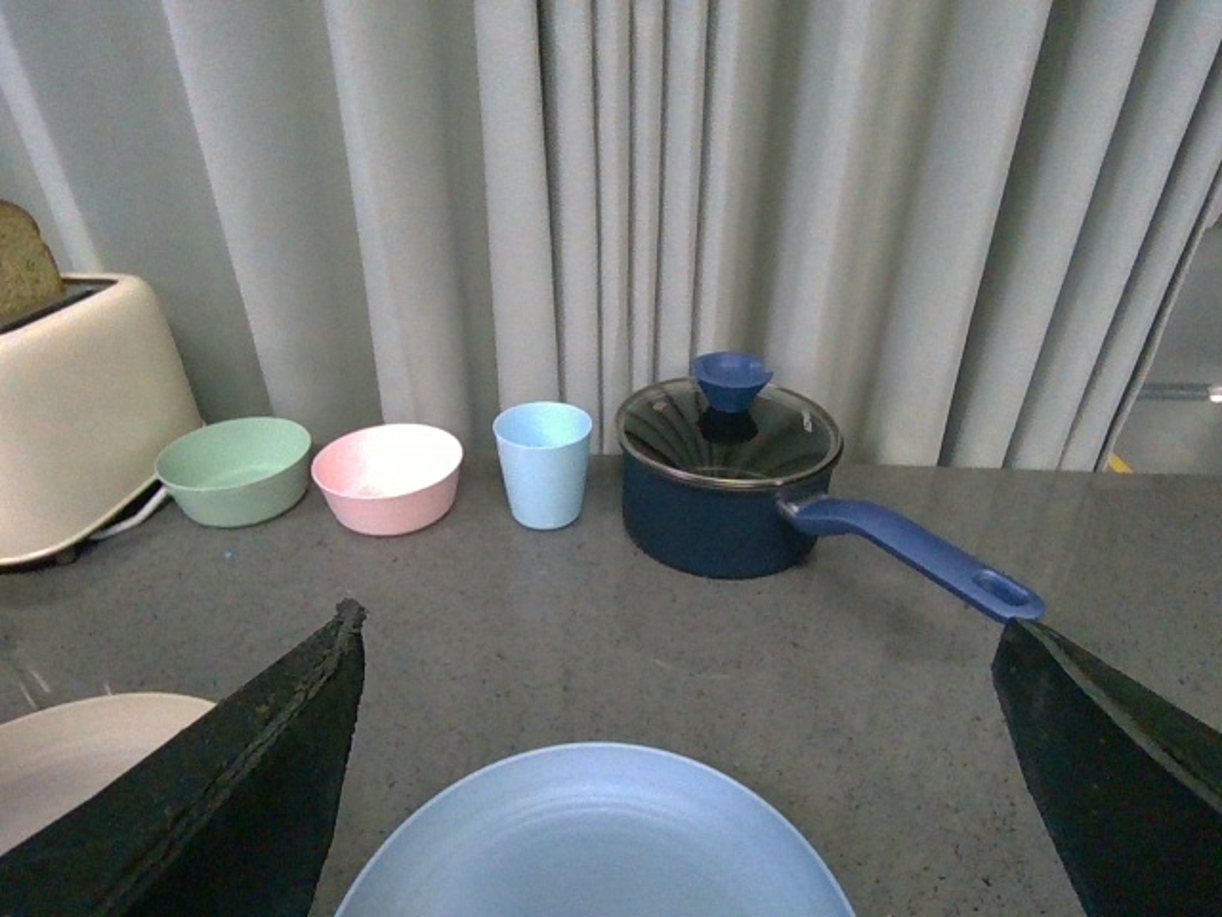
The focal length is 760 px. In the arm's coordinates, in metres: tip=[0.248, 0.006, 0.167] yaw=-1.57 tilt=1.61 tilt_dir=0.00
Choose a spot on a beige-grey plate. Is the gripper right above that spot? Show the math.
Beige-grey plate: at (62, 753)
Going straight down, the gripper lands: below the image
Offset right in the image ≈ -0.300 m
Offset up in the image ≈ 0.199 m
Image right, in the arm's axes = (cos(yaw), sin(yaw)) = (cos(-1.57), sin(-1.57)) = (0.001, -1.000)
Image up, in the arm's axes = (-sin(yaw), cos(yaw)) = (1.000, 0.001)
Move = offset right × image right + offset up × image up = -0.300 × (0.001, -1.000) + 0.199 × (1.000, 0.001) = (0.199, 0.300) m
Target = tip + move = (0.248, 0.006) + (0.199, 0.300) = (0.447, 0.306) m
Distance to move = √(0.199² + 0.300²) = 0.360 m
Lined up (within 0.02 m)? 0.360 ≥ 0.02, so no
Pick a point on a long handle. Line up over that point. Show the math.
Long handle: at (930, 554)
Going straight down, the gripper lands: below the image
Offset right in the image ≈ 0.161 m
Offset up in the image ≈ 0.267 m
Image right, in the arm's axes = (cos(yaw), sin(yaw)) = (cos(-1.57), sin(-1.57)) = (0.001, -1.000)
Image up, in the arm's axes = (-sin(yaw), cos(yaw)) = (1.000, 0.001)
Move = offset right × image right + offset up × image up = 0.161 × (0.001, -1.000) + 0.267 × (1.000, 0.001) = (0.267, -0.161) m
Target = tip + move = (0.248, 0.006) + (0.267, -0.161) = (0.515, -0.155) m
Distance to move = √(0.267² + (-0.161)²) = 0.312 m
Lined up already (within 0.02 m)? 0.312 ≥ 0.02, so no
